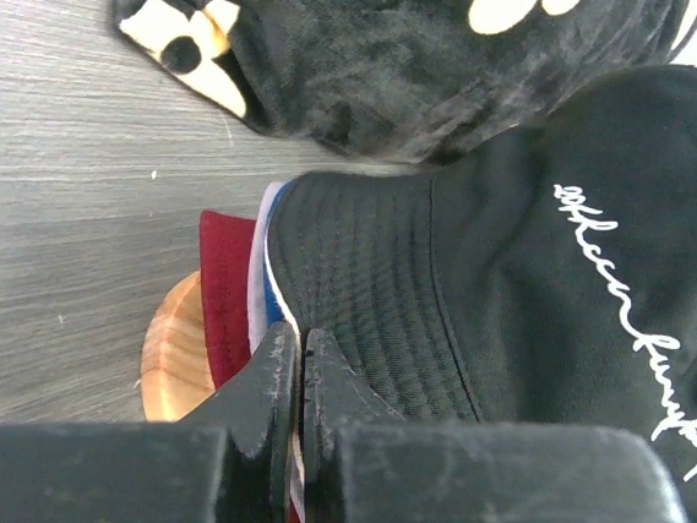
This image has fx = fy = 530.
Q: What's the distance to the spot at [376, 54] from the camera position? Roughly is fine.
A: 37 centimeters
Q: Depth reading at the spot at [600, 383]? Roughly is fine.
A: 15 centimeters
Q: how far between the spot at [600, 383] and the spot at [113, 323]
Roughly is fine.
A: 24 centimeters
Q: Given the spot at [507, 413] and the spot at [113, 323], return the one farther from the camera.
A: The spot at [113, 323]
